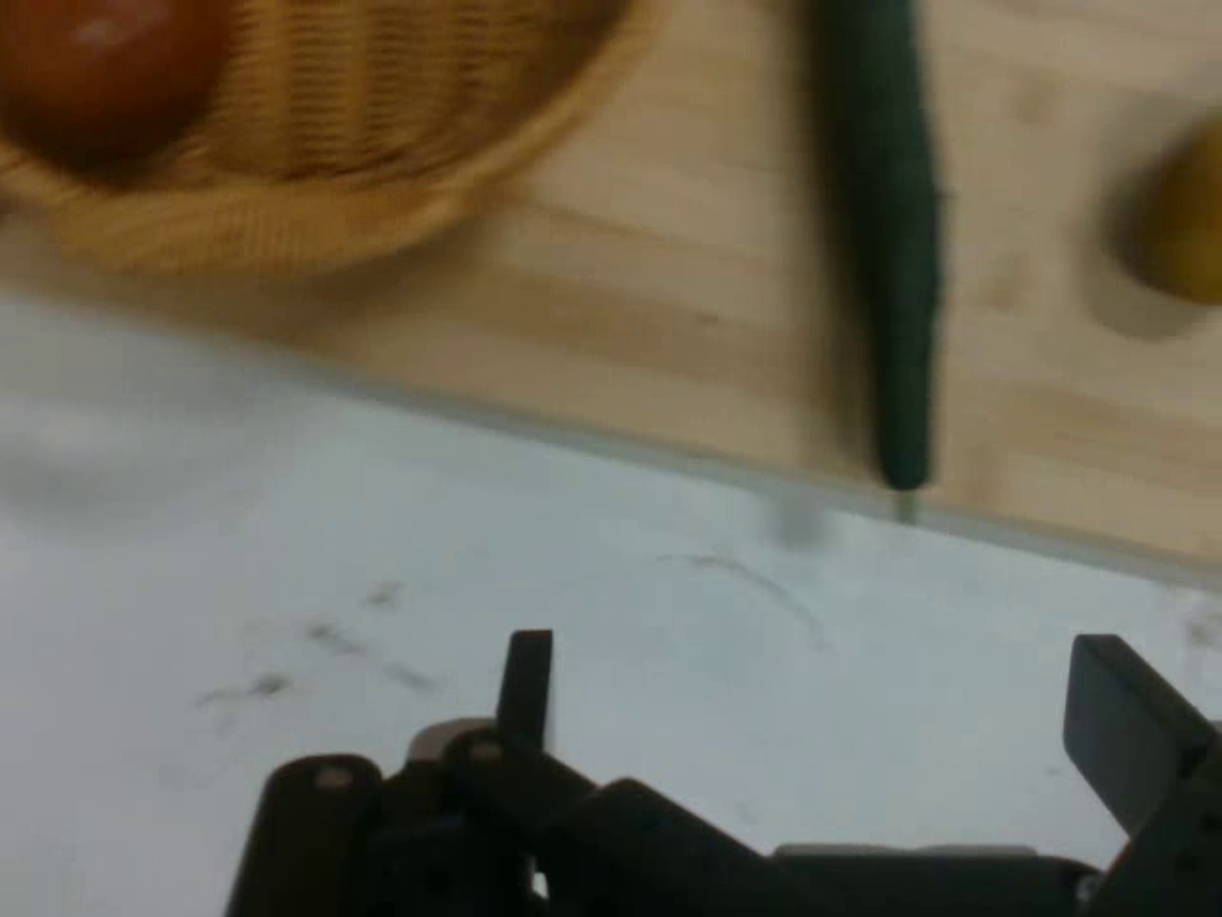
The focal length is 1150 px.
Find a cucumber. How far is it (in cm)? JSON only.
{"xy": [886, 230], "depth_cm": 37.8}
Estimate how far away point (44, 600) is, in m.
0.372
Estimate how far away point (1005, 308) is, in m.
0.403
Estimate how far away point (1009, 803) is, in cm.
37.2
